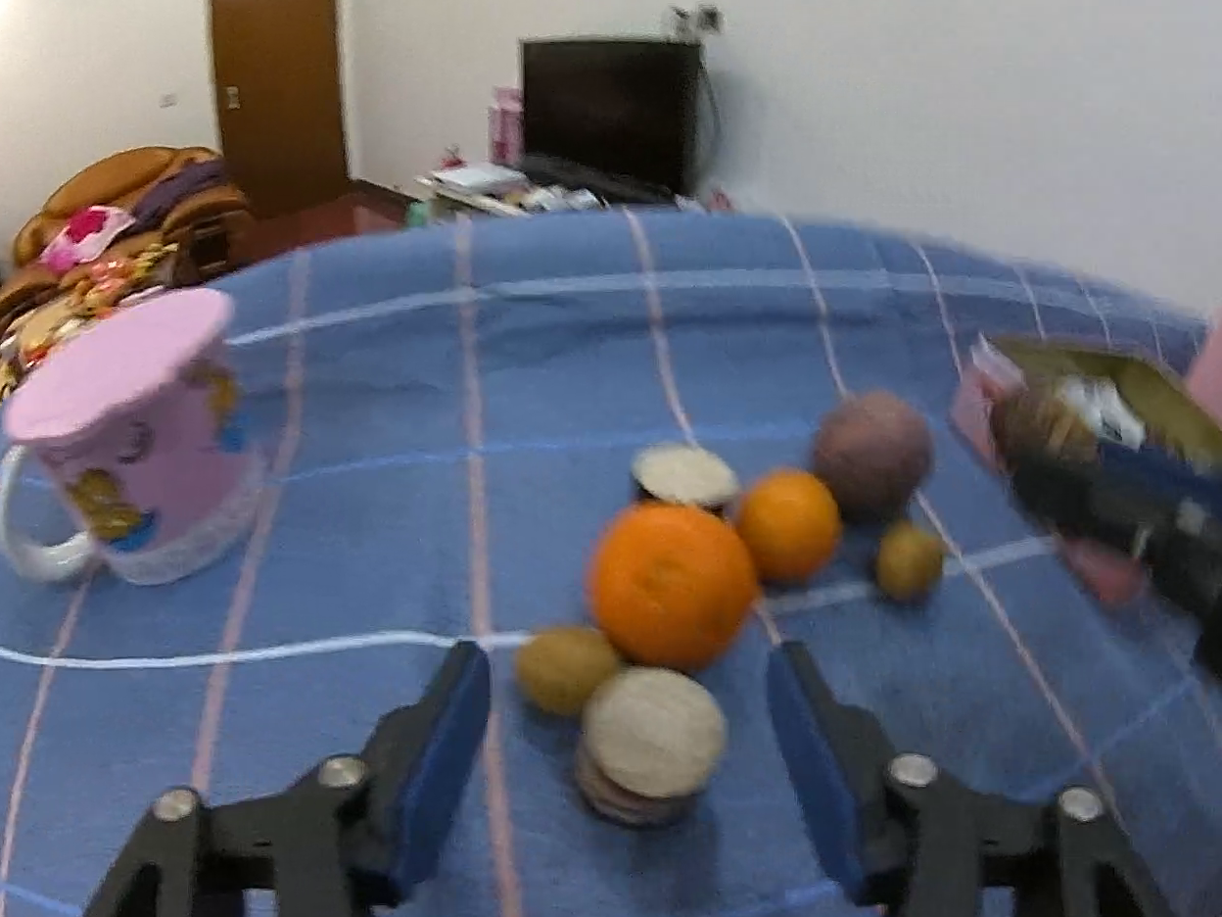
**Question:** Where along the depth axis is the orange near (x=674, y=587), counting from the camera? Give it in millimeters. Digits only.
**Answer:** 154

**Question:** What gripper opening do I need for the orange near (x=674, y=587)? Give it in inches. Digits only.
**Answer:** 1.8

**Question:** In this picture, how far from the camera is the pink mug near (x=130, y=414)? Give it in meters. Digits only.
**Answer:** 0.138

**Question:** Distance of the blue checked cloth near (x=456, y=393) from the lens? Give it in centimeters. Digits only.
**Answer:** 26.2

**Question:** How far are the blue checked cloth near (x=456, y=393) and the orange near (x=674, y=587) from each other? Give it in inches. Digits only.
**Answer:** 6.2

